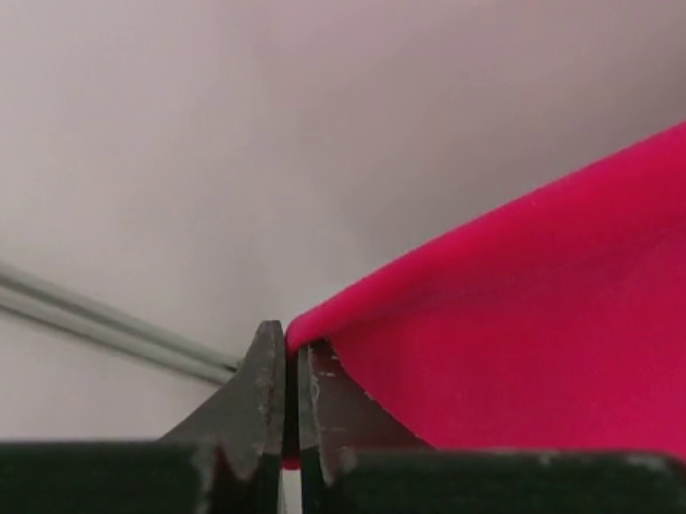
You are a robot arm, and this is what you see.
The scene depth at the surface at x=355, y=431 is 8 cm.
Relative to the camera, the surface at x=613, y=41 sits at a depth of 42 cm.
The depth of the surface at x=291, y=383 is 10 cm.
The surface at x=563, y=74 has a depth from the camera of 43 cm.
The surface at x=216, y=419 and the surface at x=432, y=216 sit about 48 cm from each other.
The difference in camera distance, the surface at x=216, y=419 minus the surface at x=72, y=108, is -26 cm.
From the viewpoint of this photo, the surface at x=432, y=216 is 55 cm away.
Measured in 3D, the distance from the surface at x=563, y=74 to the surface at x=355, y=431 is 41 cm.
